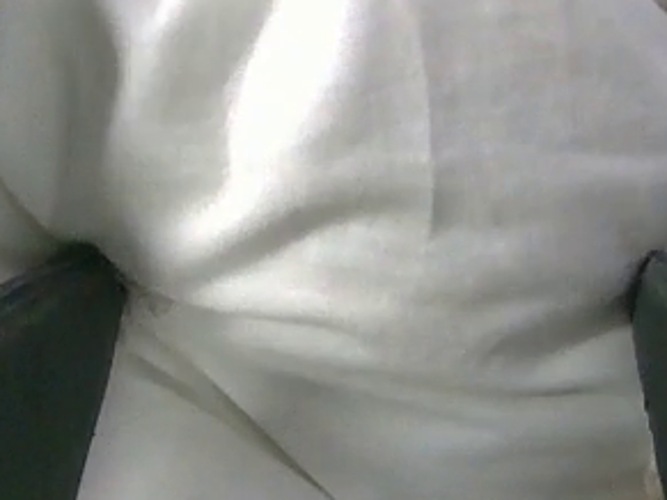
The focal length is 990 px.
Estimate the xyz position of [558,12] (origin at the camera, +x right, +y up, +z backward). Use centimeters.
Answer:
(2.7, 2.9, -11.7)

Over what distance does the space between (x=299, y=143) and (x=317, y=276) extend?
0.063 feet

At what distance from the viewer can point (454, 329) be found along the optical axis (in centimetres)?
13.0

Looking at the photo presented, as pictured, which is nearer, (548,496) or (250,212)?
(250,212)

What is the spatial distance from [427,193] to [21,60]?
5.2 centimetres

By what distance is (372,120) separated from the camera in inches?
4.52

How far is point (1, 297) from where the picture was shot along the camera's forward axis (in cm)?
12.1

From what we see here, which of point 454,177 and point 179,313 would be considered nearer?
point 454,177

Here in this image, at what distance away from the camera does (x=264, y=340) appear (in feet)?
0.446

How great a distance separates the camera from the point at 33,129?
0.126 m

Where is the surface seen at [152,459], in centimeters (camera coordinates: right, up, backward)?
(-2.5, -2.9, -14.7)

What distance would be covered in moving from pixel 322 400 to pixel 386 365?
14mm

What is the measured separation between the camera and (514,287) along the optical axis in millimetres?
128

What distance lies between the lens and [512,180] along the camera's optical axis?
4.79 inches

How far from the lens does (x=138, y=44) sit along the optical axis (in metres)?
0.118

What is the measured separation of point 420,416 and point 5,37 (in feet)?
0.242

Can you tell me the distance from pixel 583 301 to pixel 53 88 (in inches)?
2.93

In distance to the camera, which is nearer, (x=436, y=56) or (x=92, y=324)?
(x=436, y=56)

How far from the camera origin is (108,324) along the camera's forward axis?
14.8 centimetres

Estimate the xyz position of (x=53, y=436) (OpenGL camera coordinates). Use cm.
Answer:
(-3.5, -2.3, -13.1)
